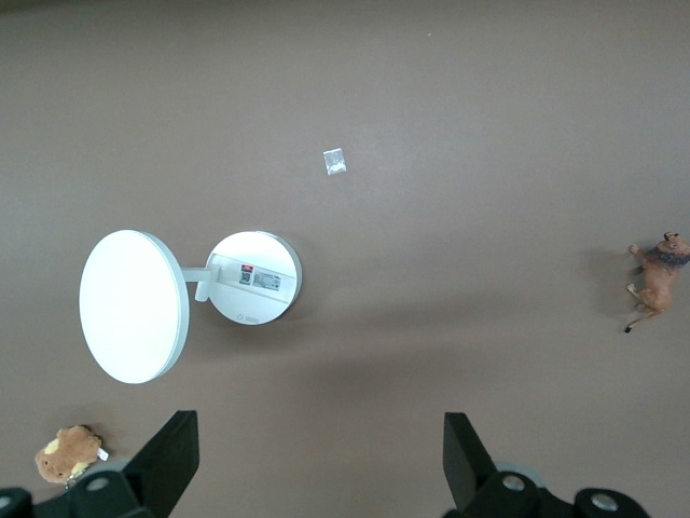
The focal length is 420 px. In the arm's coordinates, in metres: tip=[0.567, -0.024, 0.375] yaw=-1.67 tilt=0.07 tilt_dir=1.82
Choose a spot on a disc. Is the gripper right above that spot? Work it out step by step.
Disc: at (132, 307)
Where the gripper would land: (361, 278)
Gap right in the picture ≈ -0.163 m
Gap up in the picture ≈ 0.016 m, ignoring height (the point only appears below the landing spot because of the viewpoint)
Picture right, in the arm's axes = (cos(yaw), sin(yaw)) = (cos(-1.67), sin(-1.67)) = (-0.099, -0.995)
Picture up, in the arm's axes = (-sin(yaw), cos(yaw)) = (0.995, -0.099)
Move = gap right × picture right + gap up × picture up = -0.163 × (-0.099, -0.995) + 0.016 × (0.995, -0.099) = (0.032, 0.161) m
New position = tip + move = (0.567, -0.024) + (0.032, 0.161) = (0.599, 0.137) m
Distance to move = √(0.032² + 0.161²) = 0.164 m
Lined up (within 0.02 m)? 0.164 ≥ 0.02, so no
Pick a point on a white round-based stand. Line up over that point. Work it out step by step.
White round-based stand: at (249, 276)
Where the gripper would land: (361, 278)
Gap right in the picture ≈ -0.139 m
Gap up in the picture ≈ 0.007 m
Picture right, in the arm's axes = (cos(yaw), sin(yaw)) = (cos(-1.67), sin(-1.67)) = (-0.099, -0.995)
Picture up, in the arm's axes = (-sin(yaw), cos(yaw)) = (0.995, -0.099)
Move = gap right × picture right + gap up × picture up = -0.139 × (-0.099, -0.995) + 0.007 × (0.995, -0.099) = (0.021, 0.138) m
New position = tip + move = (0.567, -0.024) + (0.021, 0.138) = (0.588, 0.114) m
Distance to move = √(0.021² + 0.138²) = 0.140 m
Lined up already (within 0.02 m)? 0.140 ≥ 0.02, so no
